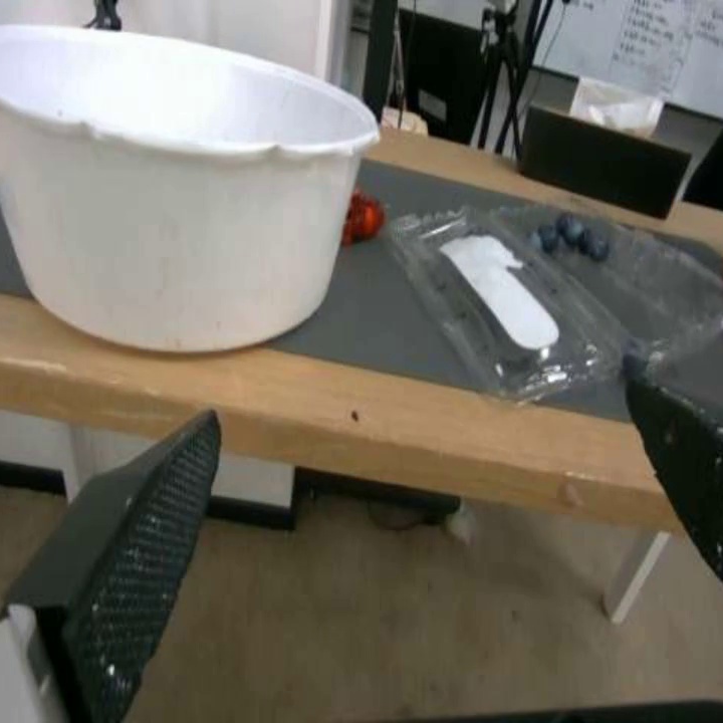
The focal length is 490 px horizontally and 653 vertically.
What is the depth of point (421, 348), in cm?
32.2
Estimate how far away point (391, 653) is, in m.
1.076
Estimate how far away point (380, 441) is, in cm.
25.4
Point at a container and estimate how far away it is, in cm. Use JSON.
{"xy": [174, 177], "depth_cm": 20.4}
